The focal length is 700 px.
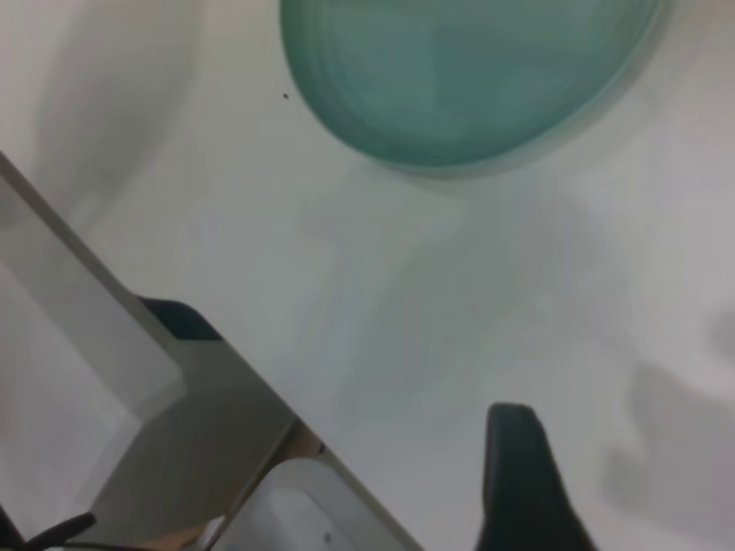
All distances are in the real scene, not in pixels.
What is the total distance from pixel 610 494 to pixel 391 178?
0.181 metres

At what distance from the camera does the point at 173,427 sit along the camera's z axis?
927mm

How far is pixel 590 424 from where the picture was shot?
0.306m

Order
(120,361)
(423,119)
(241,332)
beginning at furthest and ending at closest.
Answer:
1. (120,361)
2. (241,332)
3. (423,119)

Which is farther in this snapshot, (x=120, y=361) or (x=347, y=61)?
(x=120, y=361)

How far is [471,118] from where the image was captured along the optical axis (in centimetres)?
34.1

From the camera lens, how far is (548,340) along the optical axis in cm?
31.7

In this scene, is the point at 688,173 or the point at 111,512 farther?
the point at 111,512

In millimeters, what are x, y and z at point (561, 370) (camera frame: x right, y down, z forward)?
(89, 40, 314)

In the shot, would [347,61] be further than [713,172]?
Yes

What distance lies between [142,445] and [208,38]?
2.036ft

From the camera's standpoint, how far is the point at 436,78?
0.352 m

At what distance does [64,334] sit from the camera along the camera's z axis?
0.926 metres

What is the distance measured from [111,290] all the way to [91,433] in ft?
0.696

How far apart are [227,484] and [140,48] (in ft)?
2.777

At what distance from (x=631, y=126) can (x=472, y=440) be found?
0.520ft

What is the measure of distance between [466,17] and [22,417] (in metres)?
0.850

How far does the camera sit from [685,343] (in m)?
0.292

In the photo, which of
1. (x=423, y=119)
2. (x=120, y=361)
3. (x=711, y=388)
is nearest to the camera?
(x=711, y=388)

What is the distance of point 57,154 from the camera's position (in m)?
0.481

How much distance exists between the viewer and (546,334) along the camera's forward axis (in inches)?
12.52

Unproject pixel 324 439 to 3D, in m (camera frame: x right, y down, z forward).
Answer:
(-0.019, 0.082, 0.364)

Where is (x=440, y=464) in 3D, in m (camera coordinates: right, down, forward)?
(0.038, 0.088, 0.335)
